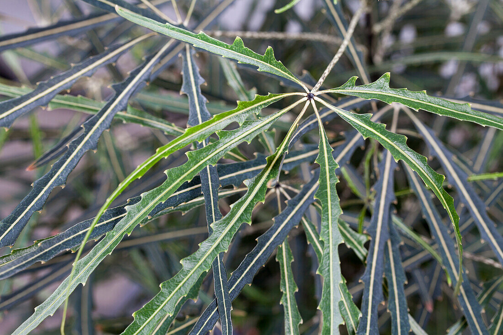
1. Estimate depth: the light green leaflet at 329,236. Give it in centimeters.
The image puts the light green leaflet at 329,236 at a depth of 23.8 cm.
2. Please tell me the depth of the spot at 373,89 as seen from the camera. Give it in centimeters.
The scene depth at the spot at 373,89 is 24.4 cm.
3. I'd like the distance from the camera to the spot at 248,131. Give it in centimeters.
The camera is separated from the spot at 248,131 by 24.1 cm.
4. What is the distance between the camera and the spot at 378,132 in centimeters?
From the viewpoint of this photo, the spot at 378,132 is 24.2 cm away.
5. In this picture, how far from the camera is the spot at 223,228 in centimeters?
The scene depth at the spot at 223,228 is 23.9 cm.
6. How distant is the light green leaflet at 329,236 from the spot at 248,131 in centimeters?
Straight-line distance, the spot at 248,131 to the light green leaflet at 329,236: 7.3 cm.
7. Tell me the distance between the spot at 223,228 and the spot at 378,132. Give it in centimeters.
The real-world distance between the spot at 223,228 and the spot at 378,132 is approximately 10.1 cm.
